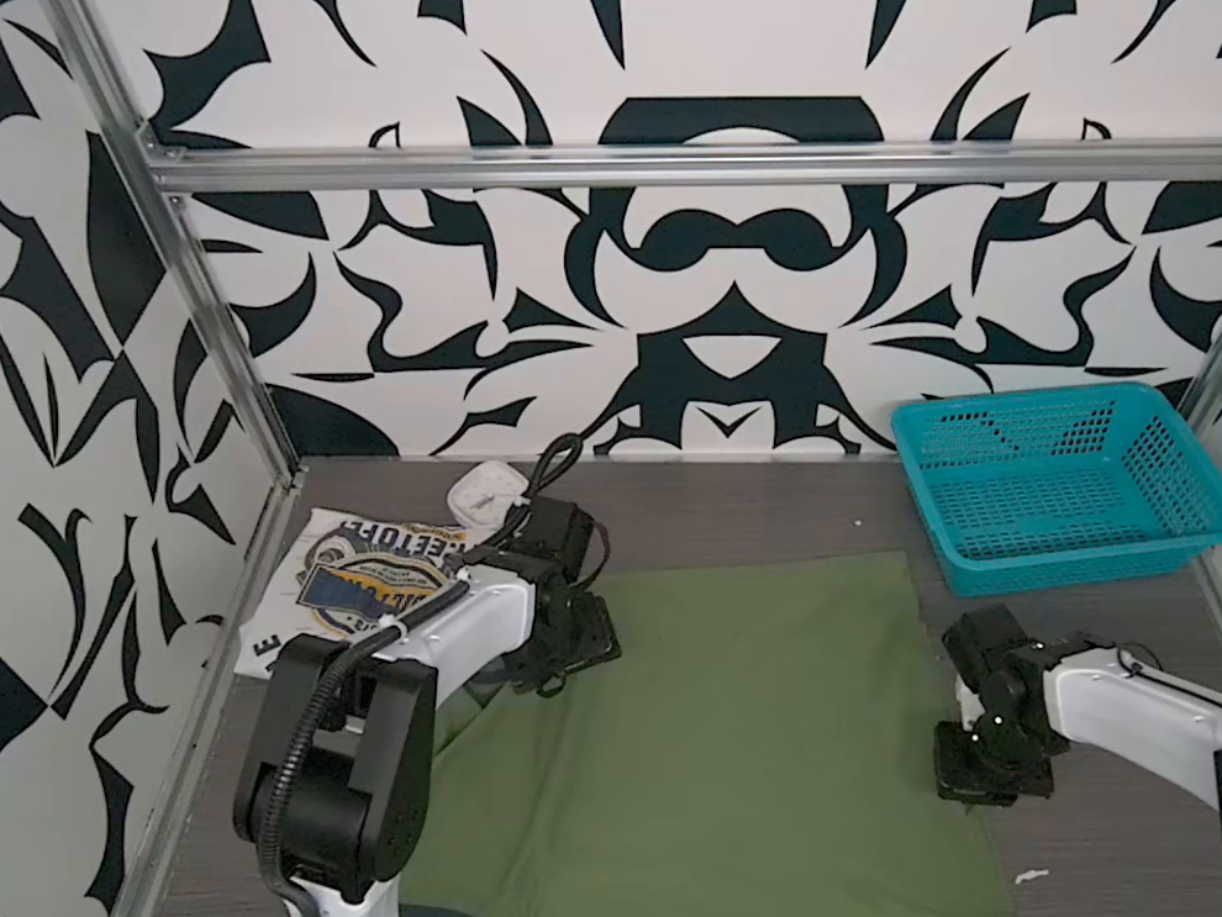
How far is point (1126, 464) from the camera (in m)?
1.205
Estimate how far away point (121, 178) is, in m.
0.946
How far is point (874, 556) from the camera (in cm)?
112.7
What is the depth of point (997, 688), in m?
0.715
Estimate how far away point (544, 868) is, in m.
0.883
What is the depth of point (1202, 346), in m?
1.156
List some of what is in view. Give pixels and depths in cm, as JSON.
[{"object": "green tank top", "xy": [763, 786], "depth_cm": 94.5}, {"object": "aluminium cage frame", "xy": [182, 173], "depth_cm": 95.3}, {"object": "teal plastic basket", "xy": [1091, 483], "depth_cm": 121.7}]
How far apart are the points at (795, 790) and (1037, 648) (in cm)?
31.9
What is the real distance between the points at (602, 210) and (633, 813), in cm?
63.7
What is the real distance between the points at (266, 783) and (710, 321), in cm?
76.8
